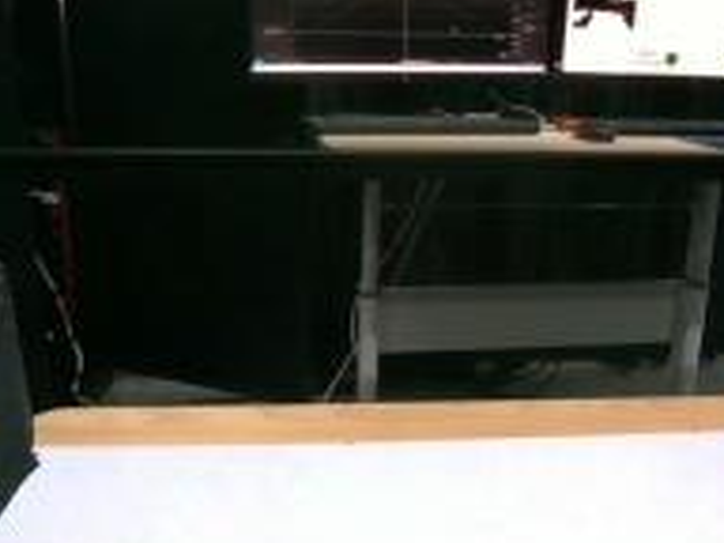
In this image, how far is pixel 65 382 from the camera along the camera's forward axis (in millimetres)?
1828

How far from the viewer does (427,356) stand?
2304 mm

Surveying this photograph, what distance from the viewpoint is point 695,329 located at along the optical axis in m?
1.877

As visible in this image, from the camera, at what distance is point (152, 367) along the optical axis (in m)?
2.196

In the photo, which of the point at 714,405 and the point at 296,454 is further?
the point at 714,405

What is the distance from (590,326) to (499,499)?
154.7 centimetres

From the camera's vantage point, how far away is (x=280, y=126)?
6.425ft

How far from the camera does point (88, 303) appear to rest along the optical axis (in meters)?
2.210

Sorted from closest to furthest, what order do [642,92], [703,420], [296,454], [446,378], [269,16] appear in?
[296,454]
[703,420]
[269,16]
[642,92]
[446,378]

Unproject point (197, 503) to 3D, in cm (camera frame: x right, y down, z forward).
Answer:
(-7.9, 11.1, 38.7)

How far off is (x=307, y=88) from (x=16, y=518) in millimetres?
1630

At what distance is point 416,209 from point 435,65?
557 millimetres

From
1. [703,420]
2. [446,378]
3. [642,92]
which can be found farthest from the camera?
[446,378]

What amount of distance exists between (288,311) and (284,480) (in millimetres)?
1625

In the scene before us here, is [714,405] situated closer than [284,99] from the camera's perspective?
Yes

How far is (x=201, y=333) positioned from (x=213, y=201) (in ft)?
1.143

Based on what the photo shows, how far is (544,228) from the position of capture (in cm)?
226.1

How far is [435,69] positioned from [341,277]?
1.967ft

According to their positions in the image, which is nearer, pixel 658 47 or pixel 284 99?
pixel 658 47

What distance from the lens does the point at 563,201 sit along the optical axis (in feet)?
7.356

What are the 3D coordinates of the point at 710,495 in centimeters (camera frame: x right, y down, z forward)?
(17.6, 11.3, 40.3)

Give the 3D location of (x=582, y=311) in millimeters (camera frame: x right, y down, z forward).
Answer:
(505, 92, 1867)

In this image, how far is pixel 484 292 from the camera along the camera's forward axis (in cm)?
186.9
